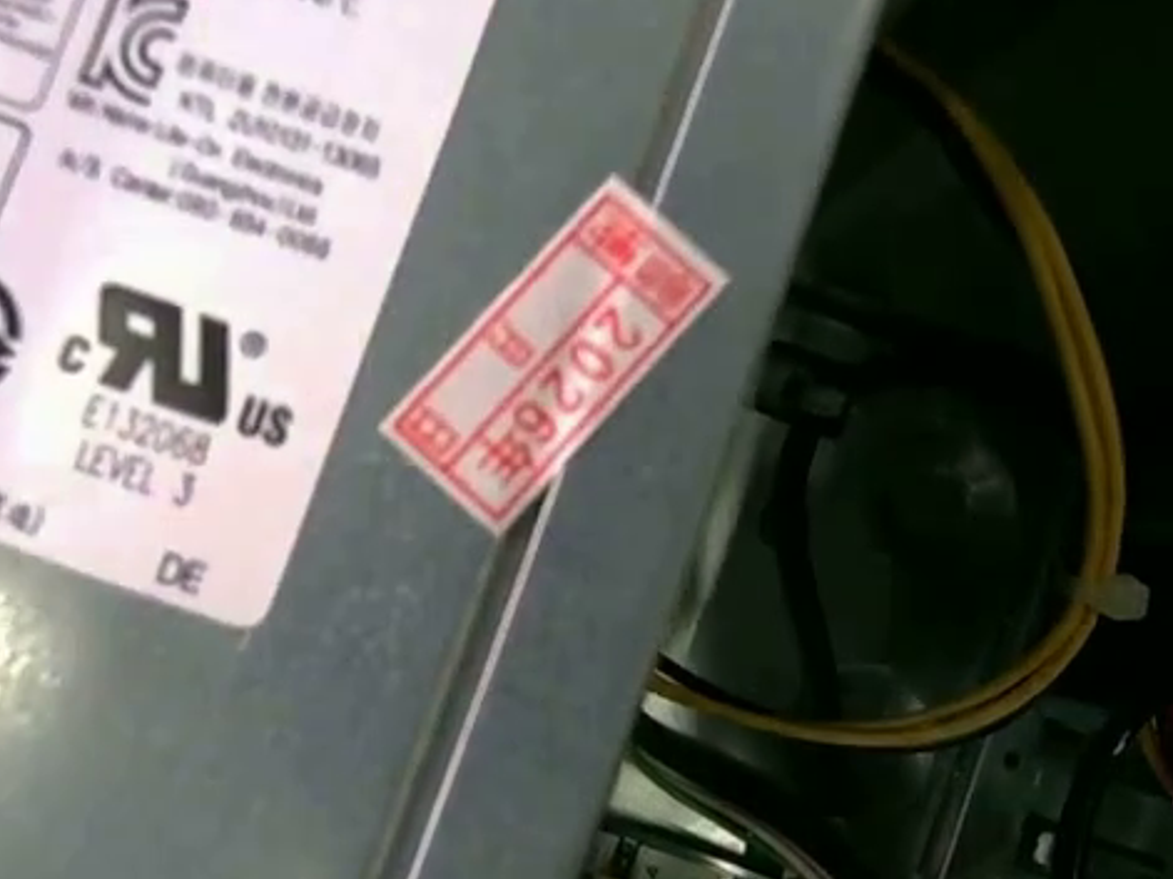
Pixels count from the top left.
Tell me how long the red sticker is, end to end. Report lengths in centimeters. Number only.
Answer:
1.5
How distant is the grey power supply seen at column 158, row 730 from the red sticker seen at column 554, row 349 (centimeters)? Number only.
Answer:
2.3
